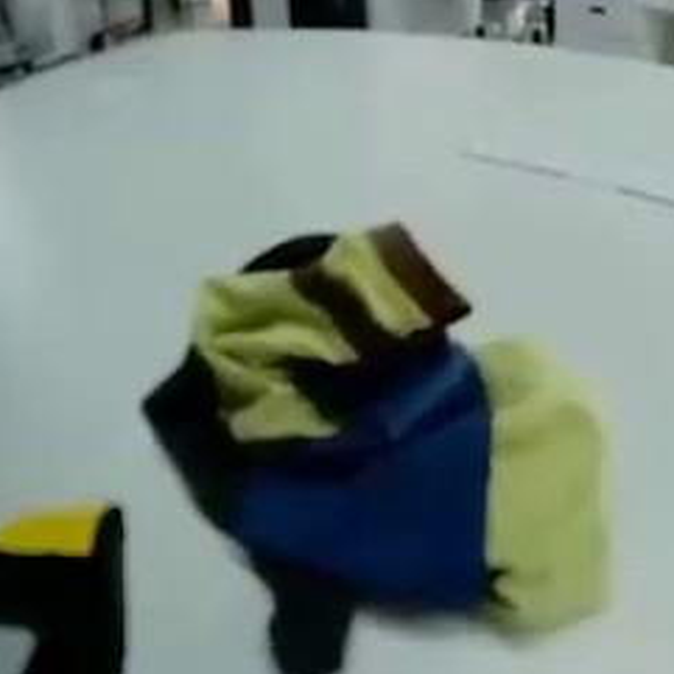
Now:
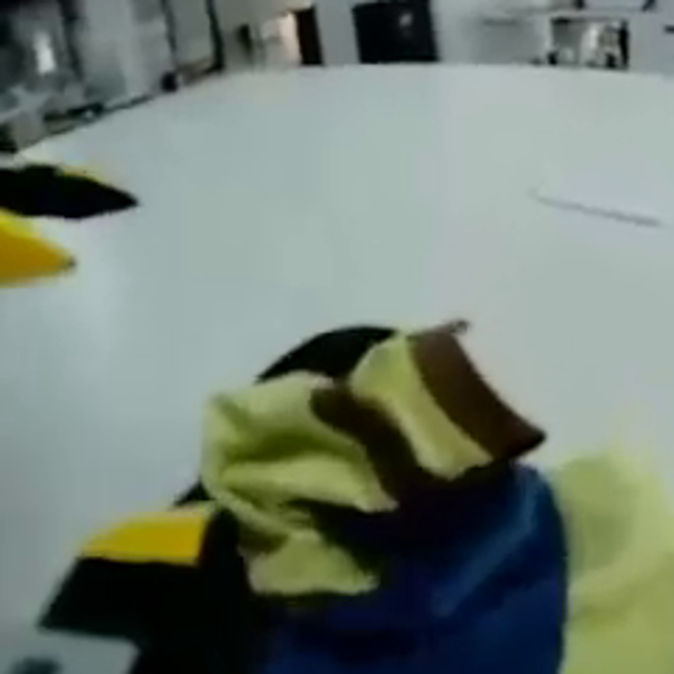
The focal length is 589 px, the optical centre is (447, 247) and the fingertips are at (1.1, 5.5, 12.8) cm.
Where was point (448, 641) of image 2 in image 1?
[397, 455]
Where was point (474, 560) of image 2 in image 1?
[417, 398]
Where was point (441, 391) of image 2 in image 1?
[394, 264]
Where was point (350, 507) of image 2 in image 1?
[322, 360]
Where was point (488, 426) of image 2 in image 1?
[429, 296]
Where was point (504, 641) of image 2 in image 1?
[442, 458]
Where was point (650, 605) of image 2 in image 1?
[555, 443]
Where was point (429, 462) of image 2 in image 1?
[384, 322]
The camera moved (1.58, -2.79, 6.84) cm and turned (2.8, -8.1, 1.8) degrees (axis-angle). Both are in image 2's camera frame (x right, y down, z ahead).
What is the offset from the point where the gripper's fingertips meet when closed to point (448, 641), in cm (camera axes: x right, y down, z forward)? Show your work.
Match in image 1: (397, 455)
Lens distortion: too large to triangulate
Estimated depth ~ 15.7 cm
Right of the camera ~ 0.0 cm
Down from the camera ~ 12.5 cm
From the fingertips = (right, down, depth) - fingertips = (0.0, 12.5, 15.7) - (1.1, 5.5, 12.8) = (-1.1, 7.0, 2.9) cm
Between the fingers? no
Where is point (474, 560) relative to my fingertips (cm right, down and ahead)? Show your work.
Match in image 1: (417, 398)
Lens distortion: too large to triangulate
Estimated depth ~ 17.6 cm
Right of the camera ~ 0.9 cm
Down from the camera ~ 10.4 cm
From the fingertips = (right, down, depth) - fingertips = (0.9, 10.4, 17.6) - (1.1, 5.5, 12.8) = (-0.2, 4.9, 4.8) cm
Between the fingers? no
